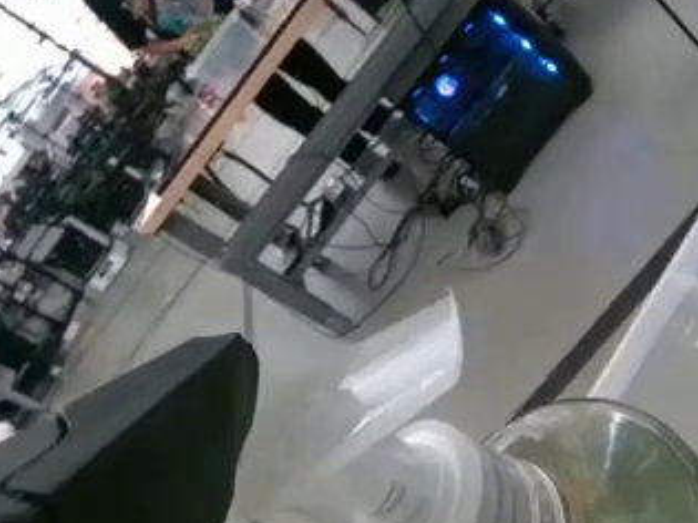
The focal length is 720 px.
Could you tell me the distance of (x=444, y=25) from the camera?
1900 mm

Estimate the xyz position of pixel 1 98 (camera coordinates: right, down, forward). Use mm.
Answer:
(-1664, -790, 3578)

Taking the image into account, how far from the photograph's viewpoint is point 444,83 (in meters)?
1.96

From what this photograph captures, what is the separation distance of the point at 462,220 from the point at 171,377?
7.347ft

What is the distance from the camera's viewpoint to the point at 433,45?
75.29 inches

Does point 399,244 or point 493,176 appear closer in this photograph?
point 493,176

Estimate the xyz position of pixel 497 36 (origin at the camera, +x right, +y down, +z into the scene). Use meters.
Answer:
(0.412, -0.622, 1.920)

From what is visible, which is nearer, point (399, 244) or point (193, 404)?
point (193, 404)

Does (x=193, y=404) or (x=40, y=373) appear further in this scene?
(x=40, y=373)

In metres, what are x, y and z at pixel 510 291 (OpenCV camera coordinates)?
(0.442, 0.081, 1.925)

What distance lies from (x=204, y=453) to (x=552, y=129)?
83.06 inches

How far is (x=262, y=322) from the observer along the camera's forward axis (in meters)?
3.07

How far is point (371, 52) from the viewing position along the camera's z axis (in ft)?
6.47

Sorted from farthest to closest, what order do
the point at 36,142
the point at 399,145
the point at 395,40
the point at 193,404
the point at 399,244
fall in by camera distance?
1. the point at 36,142
2. the point at 399,244
3. the point at 399,145
4. the point at 395,40
5. the point at 193,404

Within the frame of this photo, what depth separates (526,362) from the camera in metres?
1.73

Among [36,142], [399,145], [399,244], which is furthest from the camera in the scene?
[36,142]

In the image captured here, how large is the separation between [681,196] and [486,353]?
638 millimetres

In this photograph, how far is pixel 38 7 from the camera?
128.15 inches

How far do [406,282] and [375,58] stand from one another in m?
0.77

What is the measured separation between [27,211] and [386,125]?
2469 mm

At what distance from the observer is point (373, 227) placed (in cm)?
275.9

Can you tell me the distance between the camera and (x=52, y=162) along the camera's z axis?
12.368ft

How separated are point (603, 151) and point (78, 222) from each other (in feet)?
9.66
